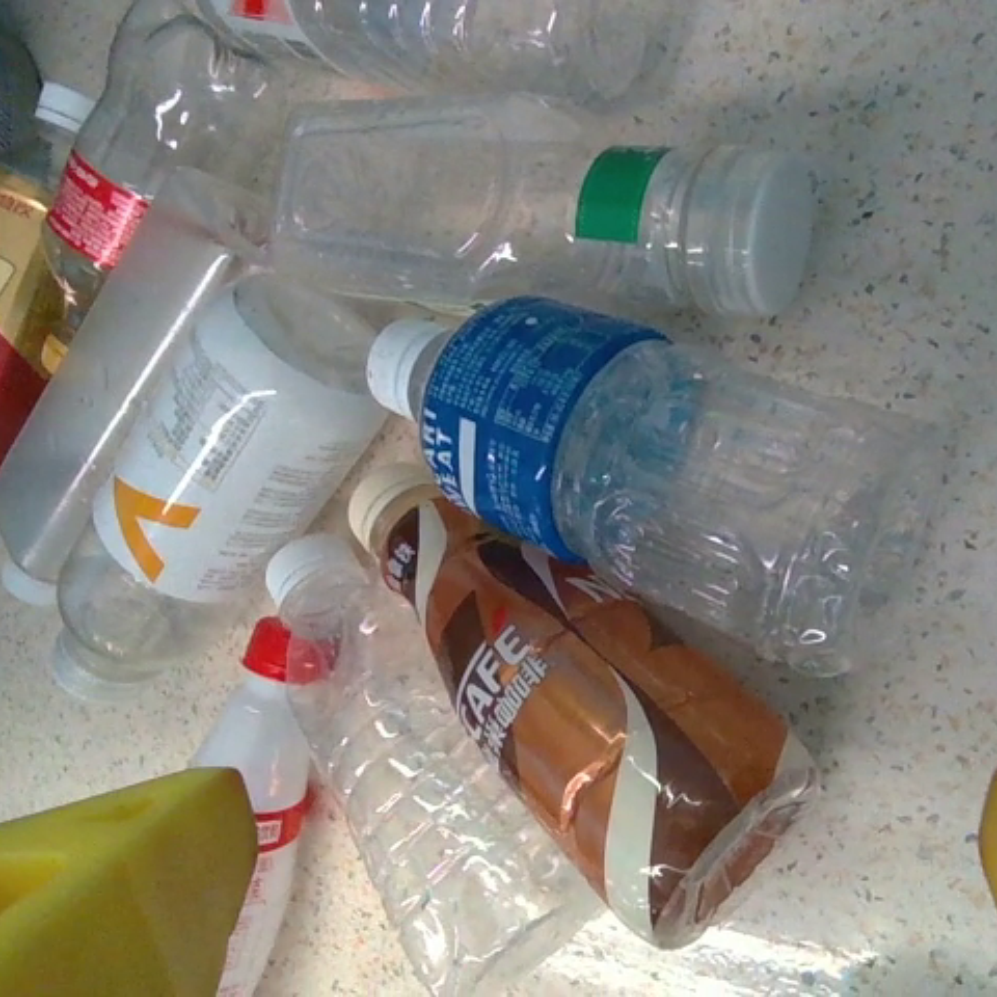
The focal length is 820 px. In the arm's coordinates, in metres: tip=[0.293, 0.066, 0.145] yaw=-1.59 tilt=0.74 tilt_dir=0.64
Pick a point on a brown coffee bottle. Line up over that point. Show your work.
Brown coffee bottle: at (601, 728)
Where the gripper would land: (870, 686)
Gap right in the image ≈ -0.046 m
Gap up in the image ≈ -0.006 m
Image right, in the arm's axes = (cos(yaw), sin(yaw)) = (cos(-1.59), sin(-1.59)) = (-0.019, -1.000)
Image up, in the arm's axes = (-sin(yaw), cos(yaw)) = (1.000, -0.019)
Move = gap right * image right + gap up * image up = -0.046 * (-0.019, -1.000) + (-0.006) * (1.000, -0.019) = (-0.005, 0.046) m
New position = tip + move = (0.293, 0.066) + (-0.005, 0.046) = (0.288, 0.112) m
Distance to move = sqrt((-0.005)^2 + 0.046^2) = 0.046 m
Already lined up (within 0.02 m)? 0.046 >= 0.02, so no
